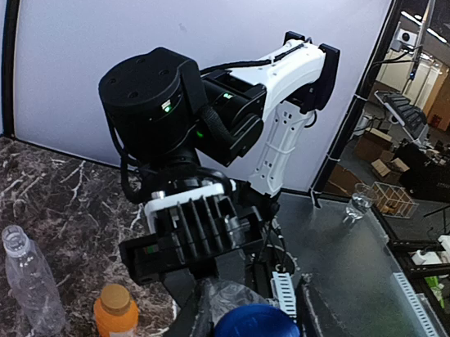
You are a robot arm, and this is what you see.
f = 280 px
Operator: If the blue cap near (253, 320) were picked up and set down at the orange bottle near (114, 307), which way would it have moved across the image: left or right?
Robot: left
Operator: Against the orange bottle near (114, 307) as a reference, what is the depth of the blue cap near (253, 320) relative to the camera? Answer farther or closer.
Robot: closer
